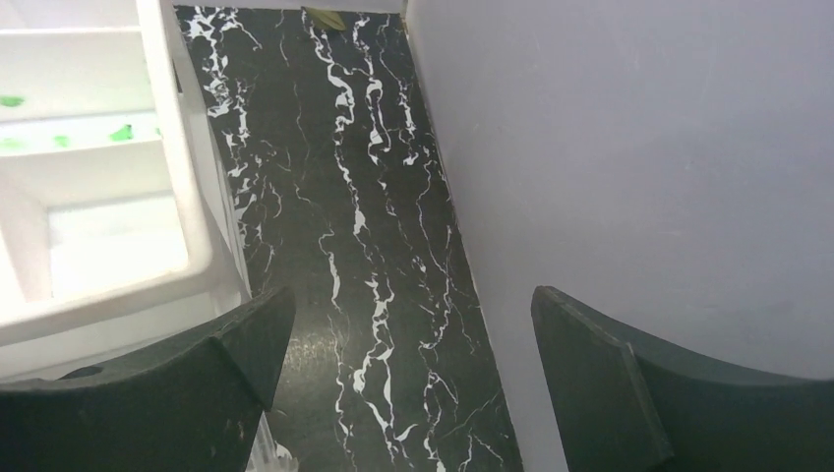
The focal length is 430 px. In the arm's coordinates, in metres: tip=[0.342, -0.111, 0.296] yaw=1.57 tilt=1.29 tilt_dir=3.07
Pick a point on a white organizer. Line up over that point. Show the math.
White organizer: pixel (123, 267)
Going straight down, the gripper lands at: (343, 375)
Error right in the picture ≈ -0.118 m
Error up in the picture ≈ 0.024 m
Picture right, in the arm's axes = (cos(yaw), sin(yaw)) = (cos(1.57), sin(1.57)) = (0.001, 1.000)
Picture up, in the arm's axes = (-sin(yaw), cos(yaw)) = (-1.000, 0.001)
Move = error right × picture right + error up × picture up = -0.118 × (0.001, 1.000) + 0.024 × (-1.000, 0.001) = (-0.024, -0.118) m
Goal = tip + move = (0.342, -0.111) + (-0.024, -0.118) = (0.318, -0.229) m
Length of the move = √((-0.024)² + (-0.118)²) = 0.120 m
Already lined up (within 0.02 m)? 0.120 ≥ 0.02, so no
